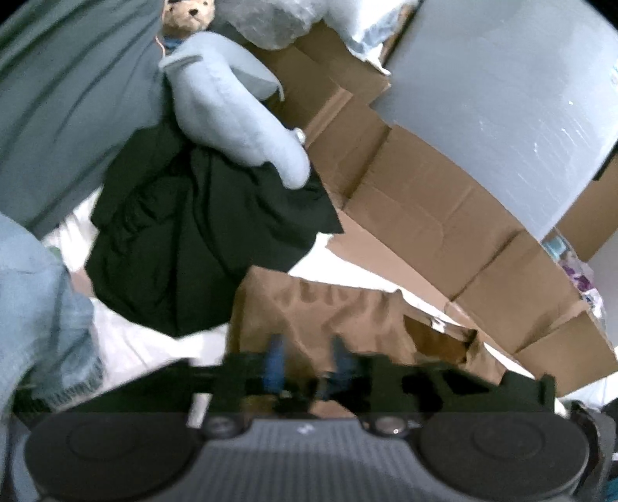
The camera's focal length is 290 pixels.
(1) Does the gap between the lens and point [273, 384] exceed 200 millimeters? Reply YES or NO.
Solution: NO
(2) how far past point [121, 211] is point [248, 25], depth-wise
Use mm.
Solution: 95 millimeters
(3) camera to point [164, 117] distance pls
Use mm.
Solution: 307 millimeters
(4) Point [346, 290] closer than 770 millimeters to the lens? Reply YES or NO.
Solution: YES
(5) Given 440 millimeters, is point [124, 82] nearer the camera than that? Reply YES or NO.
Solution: YES
